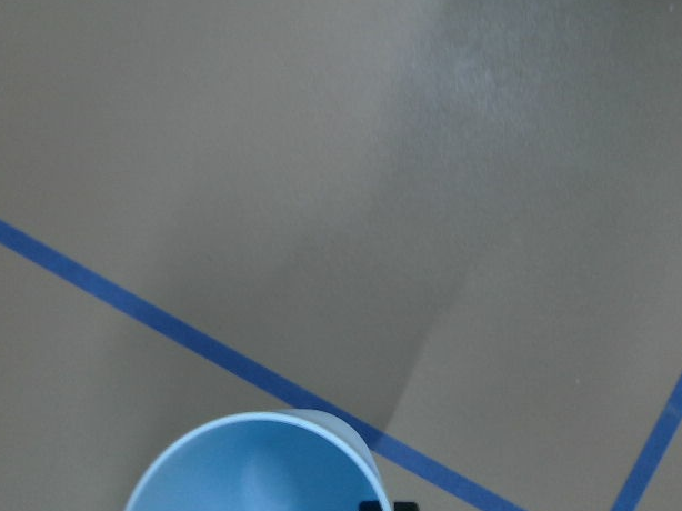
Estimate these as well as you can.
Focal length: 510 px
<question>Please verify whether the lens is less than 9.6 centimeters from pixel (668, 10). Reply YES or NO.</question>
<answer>NO</answer>
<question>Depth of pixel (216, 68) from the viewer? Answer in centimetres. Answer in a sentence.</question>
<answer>In camera coordinates, pixel (216, 68) has a depth of 23.1 centimeters.</answer>
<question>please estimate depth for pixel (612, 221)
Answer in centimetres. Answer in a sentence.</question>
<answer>The depth of pixel (612, 221) is 23.0 centimeters.</answer>
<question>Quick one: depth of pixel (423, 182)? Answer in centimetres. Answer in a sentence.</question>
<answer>From the viewpoint of this photo, pixel (423, 182) is 23.1 centimeters away.</answer>
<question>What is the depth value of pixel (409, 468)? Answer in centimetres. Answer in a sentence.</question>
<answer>From the viewpoint of this photo, pixel (409, 468) is 23.3 centimeters away.</answer>
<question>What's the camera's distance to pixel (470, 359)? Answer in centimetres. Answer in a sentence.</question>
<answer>Pixel (470, 359) sits 23.2 centimeters from the camera.</answer>
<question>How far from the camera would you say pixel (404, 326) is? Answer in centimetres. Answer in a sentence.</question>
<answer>Pixel (404, 326) appears at a camera distance of 23.2 centimeters.</answer>
